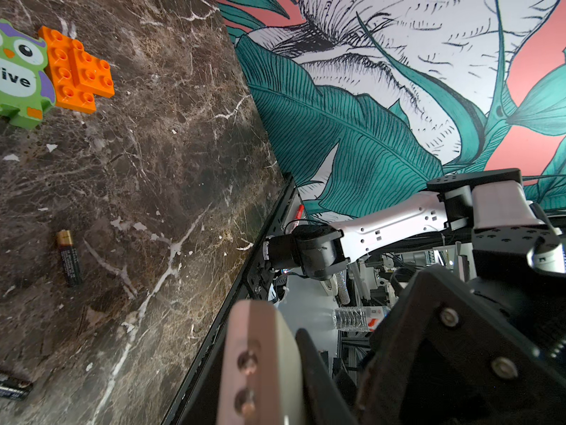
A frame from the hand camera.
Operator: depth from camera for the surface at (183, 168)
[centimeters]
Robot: 32.3 cm.
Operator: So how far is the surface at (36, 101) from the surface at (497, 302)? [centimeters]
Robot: Roughly 36.1 cm.
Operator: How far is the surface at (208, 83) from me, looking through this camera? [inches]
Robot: Looks like 16.4 in.
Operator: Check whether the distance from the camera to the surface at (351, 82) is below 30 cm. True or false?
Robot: false
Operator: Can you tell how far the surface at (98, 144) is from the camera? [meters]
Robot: Maybe 0.223 m.
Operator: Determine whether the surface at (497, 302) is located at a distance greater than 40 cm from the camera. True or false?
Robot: false
